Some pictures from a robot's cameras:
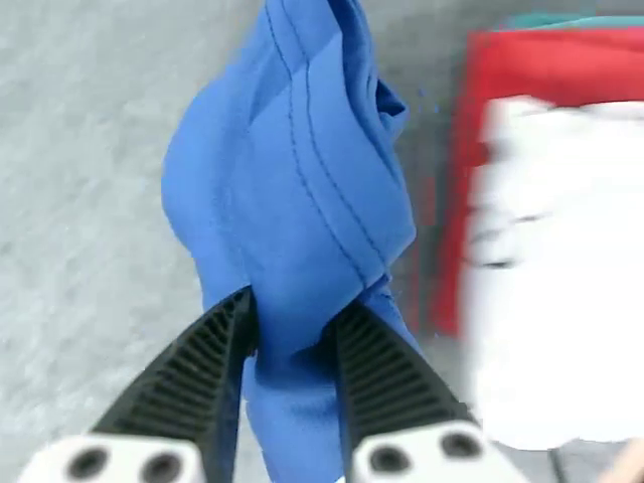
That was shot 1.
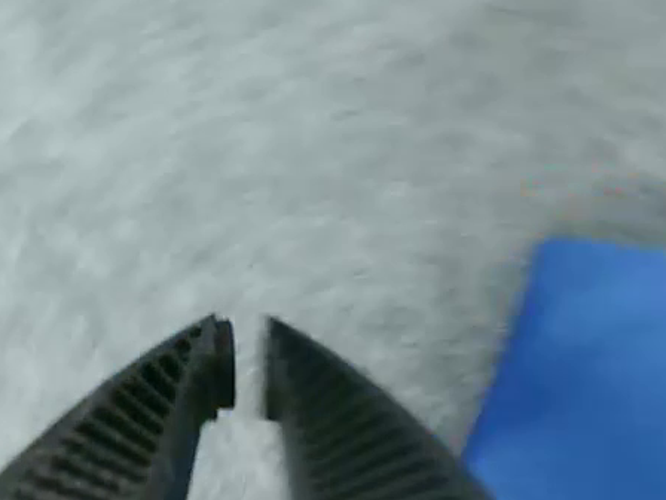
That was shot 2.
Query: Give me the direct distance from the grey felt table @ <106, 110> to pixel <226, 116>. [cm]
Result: 5.4 cm.
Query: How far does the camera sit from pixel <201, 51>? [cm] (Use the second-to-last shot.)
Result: 24.9 cm.
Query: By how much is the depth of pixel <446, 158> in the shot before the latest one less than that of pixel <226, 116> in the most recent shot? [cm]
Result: 5.8 cm.
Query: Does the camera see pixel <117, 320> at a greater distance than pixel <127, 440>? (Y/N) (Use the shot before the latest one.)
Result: Y.
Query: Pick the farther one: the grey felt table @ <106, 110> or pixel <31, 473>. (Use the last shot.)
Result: The grey felt table @ <106, 110>.
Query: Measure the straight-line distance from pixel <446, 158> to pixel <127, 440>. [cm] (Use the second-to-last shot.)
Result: 19.9 cm.
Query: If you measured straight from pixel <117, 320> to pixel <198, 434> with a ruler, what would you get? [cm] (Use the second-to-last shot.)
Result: 23.7 cm.
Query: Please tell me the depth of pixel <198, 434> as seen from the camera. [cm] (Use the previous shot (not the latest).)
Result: 8.1 cm.
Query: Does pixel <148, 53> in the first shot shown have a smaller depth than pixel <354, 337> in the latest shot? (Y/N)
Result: Y.
